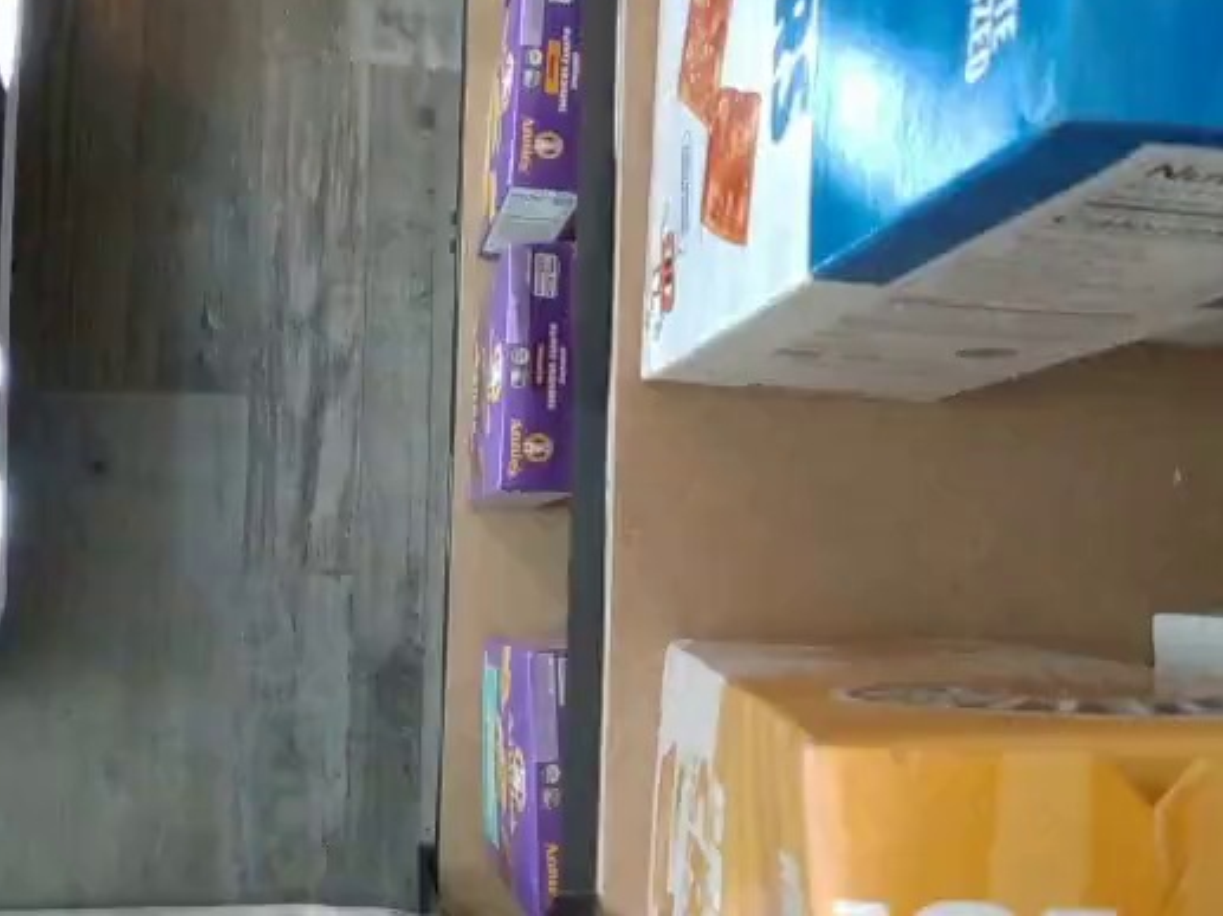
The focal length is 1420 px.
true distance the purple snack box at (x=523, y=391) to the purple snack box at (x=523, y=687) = 161 millimeters
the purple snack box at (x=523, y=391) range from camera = 778 millimeters
